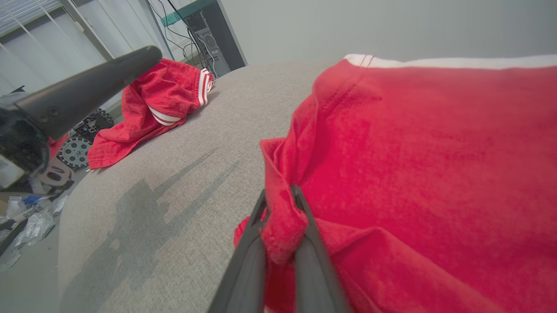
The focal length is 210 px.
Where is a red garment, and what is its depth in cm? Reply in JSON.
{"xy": [165, 94], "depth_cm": 30.6}
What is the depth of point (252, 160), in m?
0.200
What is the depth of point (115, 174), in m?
0.313
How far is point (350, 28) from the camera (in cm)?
55.0
